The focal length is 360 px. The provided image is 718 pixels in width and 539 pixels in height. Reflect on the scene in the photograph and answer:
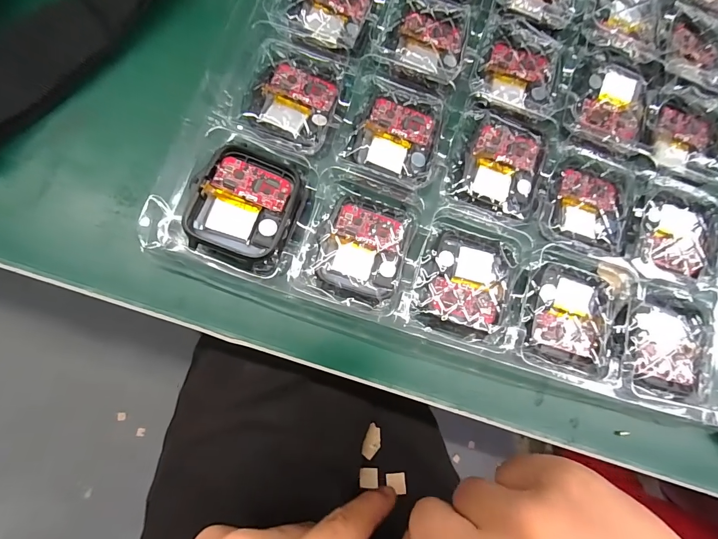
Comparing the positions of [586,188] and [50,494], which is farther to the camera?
[50,494]

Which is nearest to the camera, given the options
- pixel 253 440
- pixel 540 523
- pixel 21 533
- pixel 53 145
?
pixel 540 523

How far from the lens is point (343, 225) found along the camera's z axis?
0.160 m

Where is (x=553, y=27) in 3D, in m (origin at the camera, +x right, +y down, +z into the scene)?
(0.099, -0.123, 0.183)

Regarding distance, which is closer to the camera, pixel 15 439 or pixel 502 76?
pixel 502 76

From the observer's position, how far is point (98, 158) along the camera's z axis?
0.161 m

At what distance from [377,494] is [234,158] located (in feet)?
0.592

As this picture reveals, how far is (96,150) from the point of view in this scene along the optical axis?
16.2 centimetres

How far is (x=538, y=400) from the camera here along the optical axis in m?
0.167

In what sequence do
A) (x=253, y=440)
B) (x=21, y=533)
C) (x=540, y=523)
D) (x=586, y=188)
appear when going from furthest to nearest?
(x=21, y=533) > (x=253, y=440) > (x=586, y=188) > (x=540, y=523)

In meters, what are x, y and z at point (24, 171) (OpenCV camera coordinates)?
(-0.144, -0.042, 0.154)

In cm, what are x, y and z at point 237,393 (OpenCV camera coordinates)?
(-7.7, 7.9, 22.9)

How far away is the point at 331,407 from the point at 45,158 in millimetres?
202

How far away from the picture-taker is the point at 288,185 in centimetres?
15.1

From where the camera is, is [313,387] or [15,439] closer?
[313,387]

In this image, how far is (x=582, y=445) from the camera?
0.540 ft

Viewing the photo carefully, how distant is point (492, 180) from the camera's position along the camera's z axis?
0.172 meters

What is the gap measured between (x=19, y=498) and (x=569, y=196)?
1030 millimetres

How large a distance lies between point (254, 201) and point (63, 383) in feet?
2.911

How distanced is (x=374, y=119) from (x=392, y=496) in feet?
0.644

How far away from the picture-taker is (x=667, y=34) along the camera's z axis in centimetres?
19.0

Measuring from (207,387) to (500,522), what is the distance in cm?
19.2

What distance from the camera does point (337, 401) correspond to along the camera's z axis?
246mm
